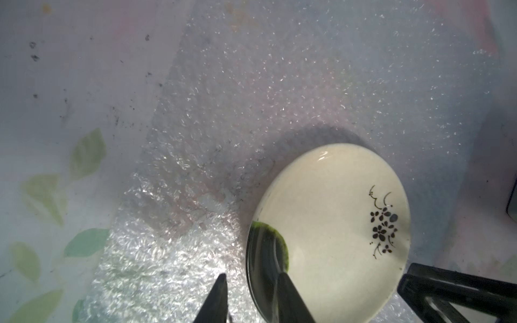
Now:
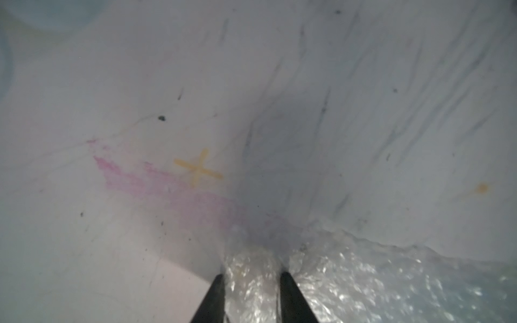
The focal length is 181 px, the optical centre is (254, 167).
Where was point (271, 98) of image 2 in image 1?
out of view
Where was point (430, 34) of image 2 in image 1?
out of view
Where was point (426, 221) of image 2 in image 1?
out of view
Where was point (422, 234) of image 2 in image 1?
out of view
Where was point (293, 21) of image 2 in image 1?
out of view
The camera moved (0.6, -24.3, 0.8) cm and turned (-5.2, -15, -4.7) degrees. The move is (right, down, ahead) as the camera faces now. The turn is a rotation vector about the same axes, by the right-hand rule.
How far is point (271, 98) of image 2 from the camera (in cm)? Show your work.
Same point in image 1: out of view, so can't triangulate
Depth ≈ 7.8 cm
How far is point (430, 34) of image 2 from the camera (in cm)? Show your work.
Same point in image 1: out of view, so can't triangulate
Depth ≈ 7.2 cm
